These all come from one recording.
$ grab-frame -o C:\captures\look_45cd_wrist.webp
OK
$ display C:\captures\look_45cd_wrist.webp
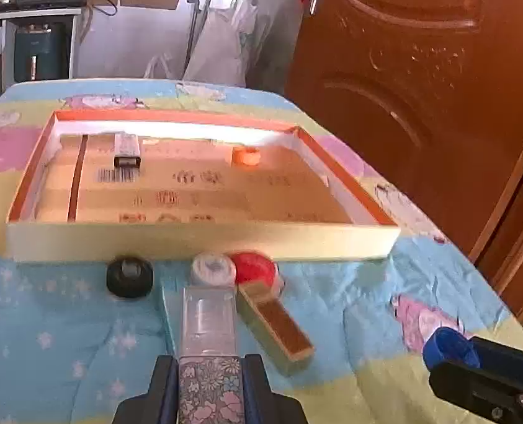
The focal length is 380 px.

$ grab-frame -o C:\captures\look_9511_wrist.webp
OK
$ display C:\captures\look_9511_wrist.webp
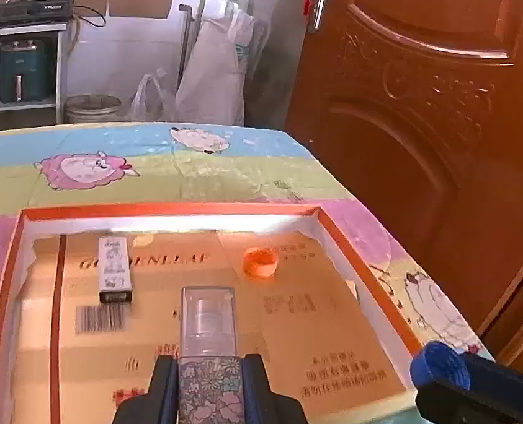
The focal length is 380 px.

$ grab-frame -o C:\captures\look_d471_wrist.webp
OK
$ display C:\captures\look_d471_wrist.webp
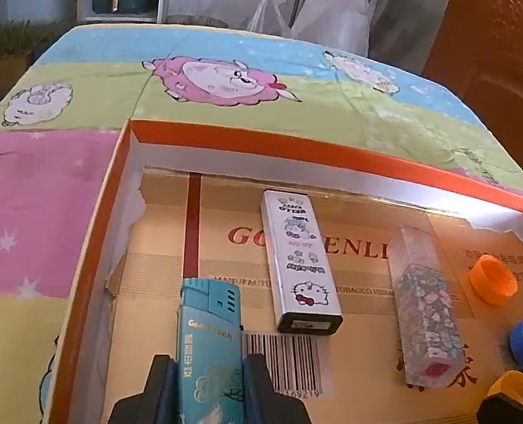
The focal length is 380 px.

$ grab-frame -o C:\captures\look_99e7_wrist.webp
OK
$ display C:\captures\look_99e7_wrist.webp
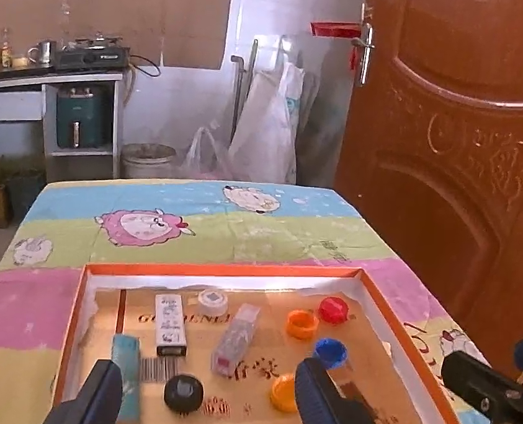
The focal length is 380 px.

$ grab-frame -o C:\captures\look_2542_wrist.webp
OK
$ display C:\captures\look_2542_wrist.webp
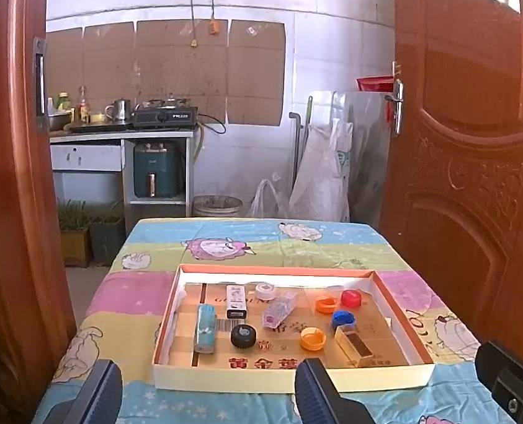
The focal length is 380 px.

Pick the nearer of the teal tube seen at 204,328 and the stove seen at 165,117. teal tube
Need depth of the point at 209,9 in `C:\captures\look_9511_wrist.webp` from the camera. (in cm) 191.6
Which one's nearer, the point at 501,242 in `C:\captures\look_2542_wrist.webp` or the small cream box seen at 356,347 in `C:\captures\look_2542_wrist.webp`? small cream box seen at 356,347 in `C:\captures\look_2542_wrist.webp`
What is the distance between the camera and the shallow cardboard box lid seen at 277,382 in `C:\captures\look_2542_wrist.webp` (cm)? 34.5
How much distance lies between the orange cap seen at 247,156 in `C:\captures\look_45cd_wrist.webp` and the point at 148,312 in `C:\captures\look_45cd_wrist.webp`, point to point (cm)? 23.1
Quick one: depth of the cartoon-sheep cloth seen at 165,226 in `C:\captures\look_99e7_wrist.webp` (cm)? 50.7
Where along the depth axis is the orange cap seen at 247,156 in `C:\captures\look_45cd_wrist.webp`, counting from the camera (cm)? 40.3
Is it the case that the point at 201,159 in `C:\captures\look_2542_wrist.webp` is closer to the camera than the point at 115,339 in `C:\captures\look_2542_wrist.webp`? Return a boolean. False
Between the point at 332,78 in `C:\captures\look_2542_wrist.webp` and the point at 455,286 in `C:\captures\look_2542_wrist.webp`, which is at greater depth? point at 332,78 in `C:\captures\look_2542_wrist.webp`
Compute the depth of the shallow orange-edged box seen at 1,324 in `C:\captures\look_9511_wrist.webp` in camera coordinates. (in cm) 19.9
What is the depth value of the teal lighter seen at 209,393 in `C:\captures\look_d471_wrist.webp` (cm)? 10.8
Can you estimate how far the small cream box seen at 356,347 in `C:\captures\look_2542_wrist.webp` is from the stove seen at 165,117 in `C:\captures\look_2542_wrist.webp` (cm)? 157.4
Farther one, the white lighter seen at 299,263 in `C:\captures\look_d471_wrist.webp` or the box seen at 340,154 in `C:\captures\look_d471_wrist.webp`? box
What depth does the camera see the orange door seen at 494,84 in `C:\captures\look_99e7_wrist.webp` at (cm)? 60.8
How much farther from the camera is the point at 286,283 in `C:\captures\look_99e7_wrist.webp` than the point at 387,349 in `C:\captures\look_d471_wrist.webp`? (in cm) 25.5
